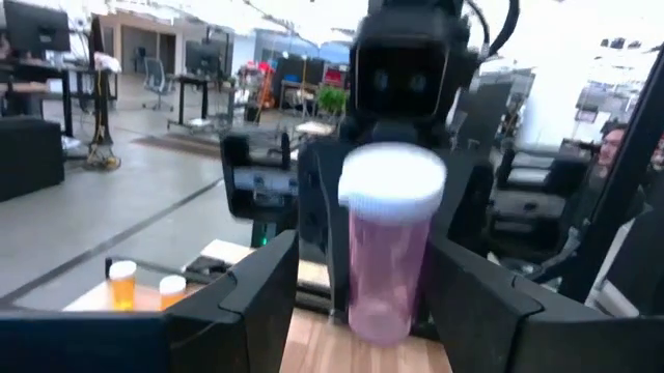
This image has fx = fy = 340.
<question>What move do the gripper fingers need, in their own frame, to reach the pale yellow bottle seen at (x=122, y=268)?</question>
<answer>25.6 cm left, then 16.4 cm down, then 23.4 cm forward</answer>
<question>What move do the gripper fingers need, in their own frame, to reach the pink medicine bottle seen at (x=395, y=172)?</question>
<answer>0.5 cm right, then 3.1 cm up, then 1.7 cm back</answer>
